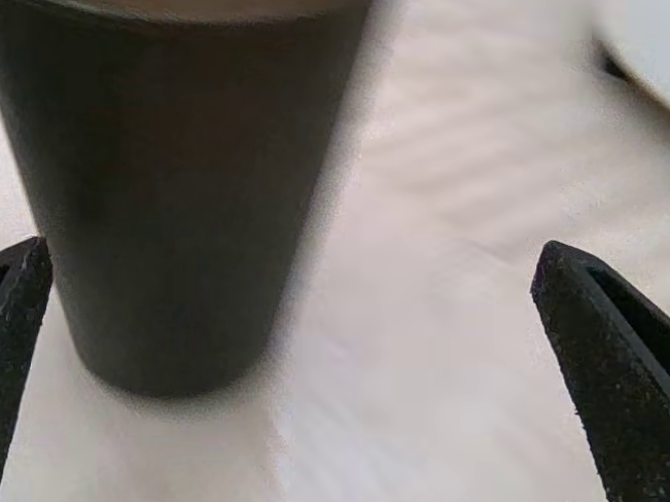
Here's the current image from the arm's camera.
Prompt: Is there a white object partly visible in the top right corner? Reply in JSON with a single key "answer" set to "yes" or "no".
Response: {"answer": "yes"}

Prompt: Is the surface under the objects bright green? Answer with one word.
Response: No

Prompt: Quick one: depth of the spot at pixel column 256, row 73? Tell me briefly.
Response: It's about 106 mm away.

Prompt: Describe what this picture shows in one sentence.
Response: A dark, tapered, cup-like object stands on a pale, slightly wrinkled surface between two black gripper fingers, with part of a white object in the top right corner.

Prompt: what depth is the cup near column 169, row 165 at
Tell me briefly.
Response: The depth is 115 mm.

